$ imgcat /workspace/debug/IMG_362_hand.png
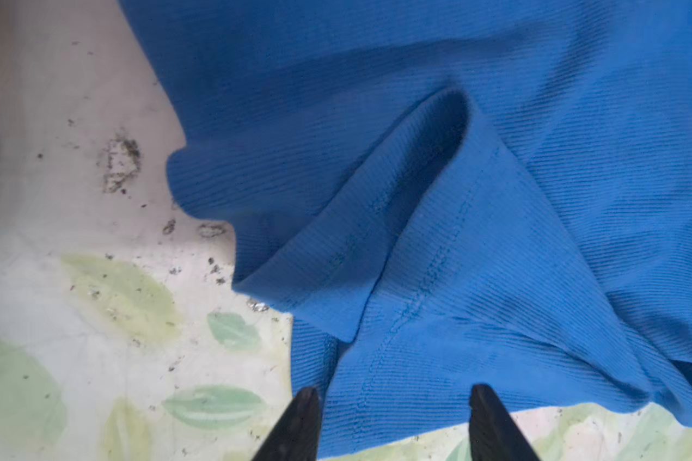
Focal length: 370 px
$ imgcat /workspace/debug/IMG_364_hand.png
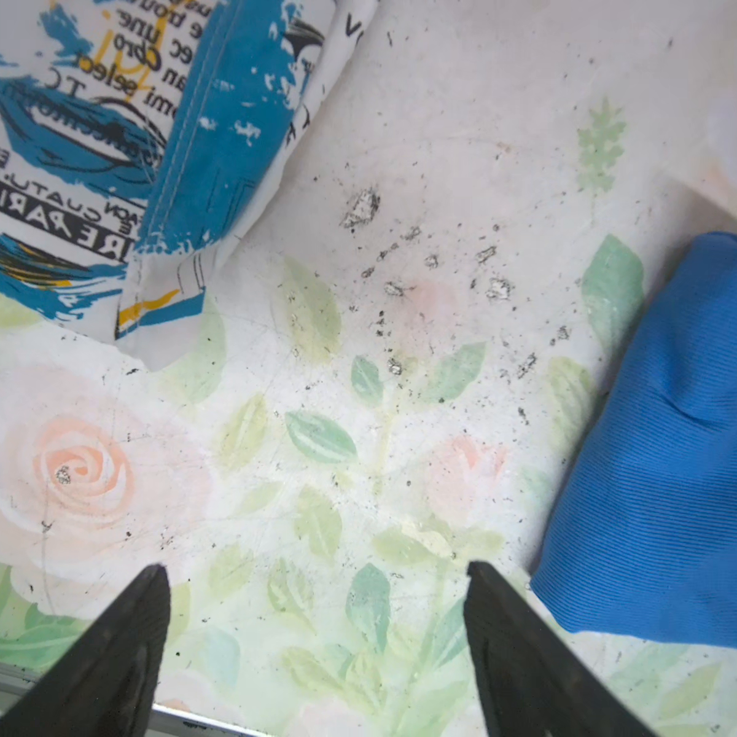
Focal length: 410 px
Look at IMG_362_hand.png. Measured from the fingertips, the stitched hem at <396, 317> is 4.0 centimetres away.
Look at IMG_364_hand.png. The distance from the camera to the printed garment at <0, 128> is 11.8 centimetres.
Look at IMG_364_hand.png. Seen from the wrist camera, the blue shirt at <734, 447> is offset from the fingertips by 19.1 centimetres to the right.
